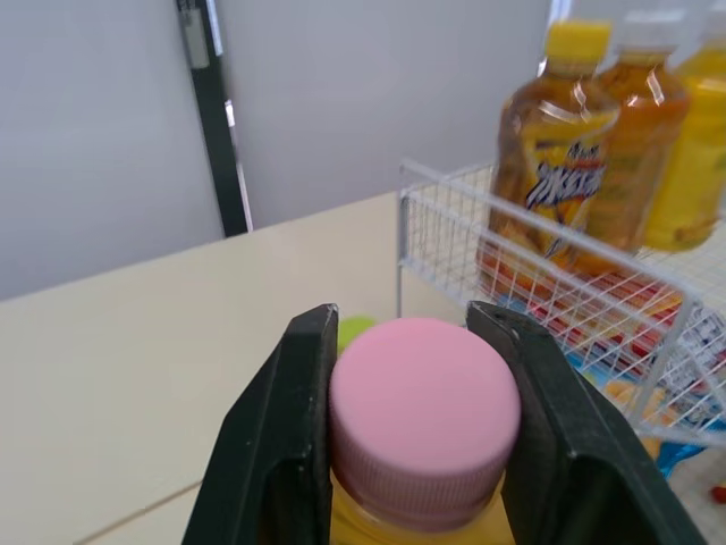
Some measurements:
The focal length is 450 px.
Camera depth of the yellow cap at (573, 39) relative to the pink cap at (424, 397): farther.
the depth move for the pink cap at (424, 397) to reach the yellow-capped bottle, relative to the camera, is farther
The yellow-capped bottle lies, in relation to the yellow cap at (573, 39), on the right side of it in the image.
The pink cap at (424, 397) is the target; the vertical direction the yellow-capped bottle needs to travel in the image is down.
